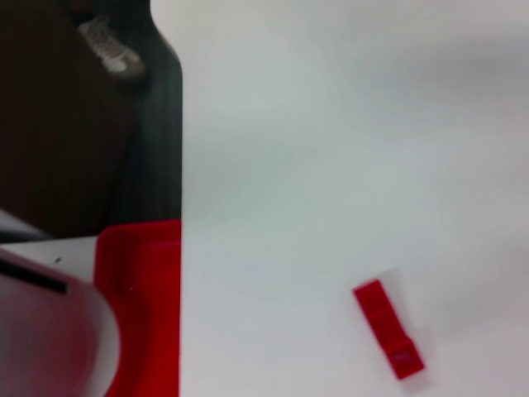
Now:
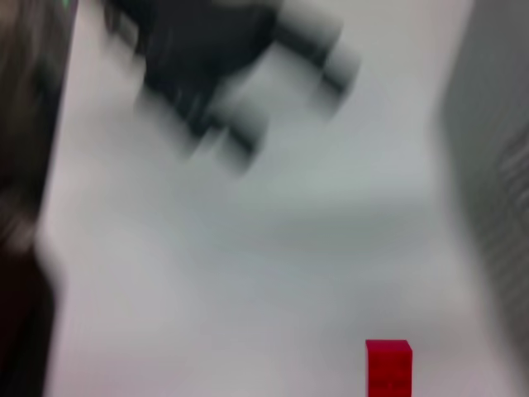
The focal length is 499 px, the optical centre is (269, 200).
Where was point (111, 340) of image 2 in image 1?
[235, 118]
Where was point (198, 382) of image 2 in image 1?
[330, 163]
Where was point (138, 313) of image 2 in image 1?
[261, 92]
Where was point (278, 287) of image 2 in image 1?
[423, 65]
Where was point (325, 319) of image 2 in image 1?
[481, 102]
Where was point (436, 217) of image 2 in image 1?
out of view
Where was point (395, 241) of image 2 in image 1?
out of view
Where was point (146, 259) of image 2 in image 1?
[267, 33]
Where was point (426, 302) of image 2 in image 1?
out of view
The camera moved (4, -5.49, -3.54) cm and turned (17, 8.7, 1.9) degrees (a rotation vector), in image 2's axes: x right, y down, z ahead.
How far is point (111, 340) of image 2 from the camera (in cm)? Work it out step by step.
Match in image 1: (235, 118)
Lens distortion: small
Without the rotation = (235, 118) rotated by (-17, -8.7, -1.9) degrees = (157, 270)
Disparity in y = 270 - 340 = -70 px
Pixels from centre = 270 - 200 = 70 px
Depth = (focal length * move down - pixels from centre * move ahead) / disparity = (499 * (-5.49) - 70 * (-3.54)) / (-70) = (-2739.51 - (-247.8)) / (-70) = -2491.71 / (-70) = 35.6 cm
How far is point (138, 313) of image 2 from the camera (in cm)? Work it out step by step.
Match in image 1: (261, 92)
Lens distortion: small
Without the rotation = (261, 92) rotated by (-17, -8.7, -1.9) degrees = (184, 243)
Disparity in y = 243 - 313 = -70 px
Pixels from centre = 243 - 200 = 43 px
Depth = (focal length * move down - pixels from centre * move ahead) / disparity = (499 * (-5.49) - 43 * (-3.54)) / (-70) = (-2739.51 - (-152.22)) / (-70) = -2587.29 / (-70) = 37.0 cm
